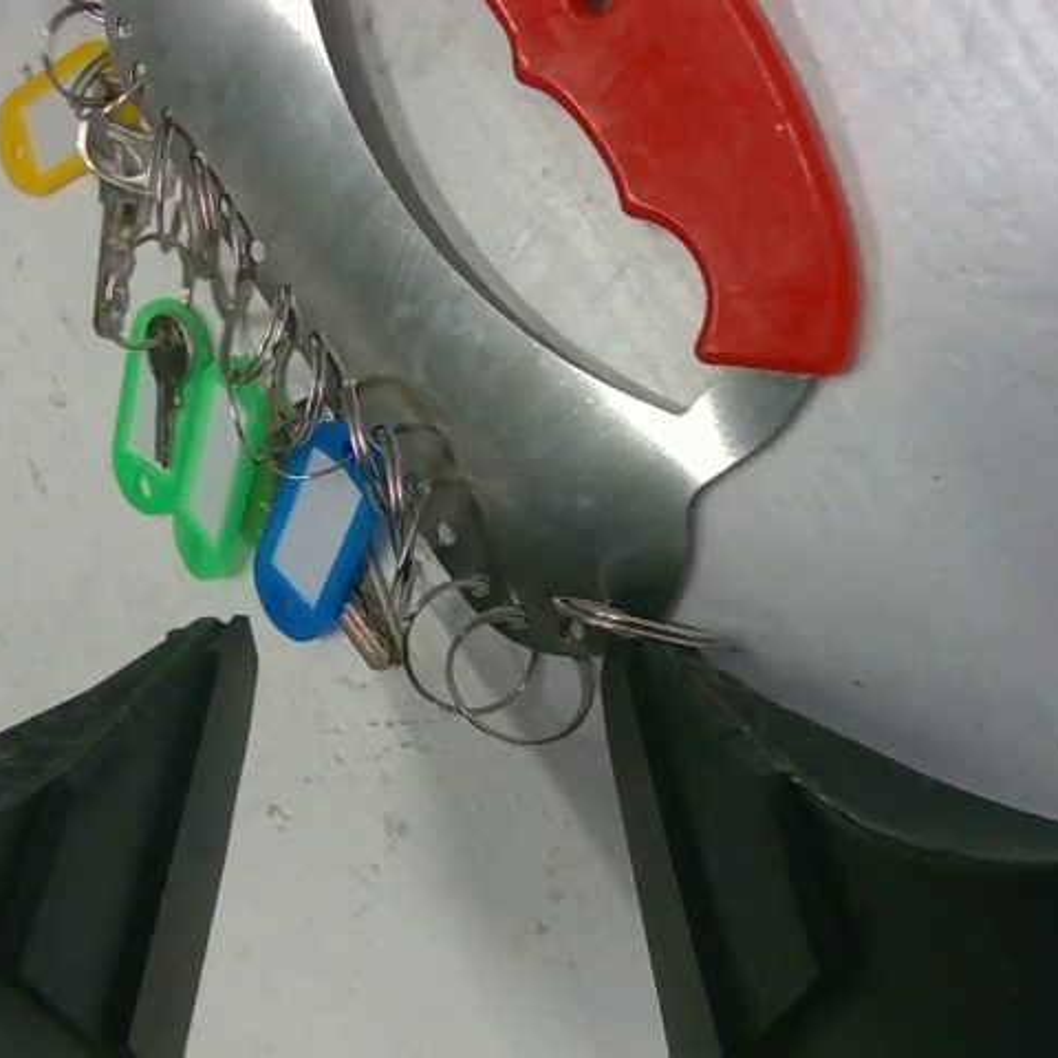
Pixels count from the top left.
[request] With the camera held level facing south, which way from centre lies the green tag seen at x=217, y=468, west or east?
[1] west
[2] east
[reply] 2
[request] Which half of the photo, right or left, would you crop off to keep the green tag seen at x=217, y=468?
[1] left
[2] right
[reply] 2
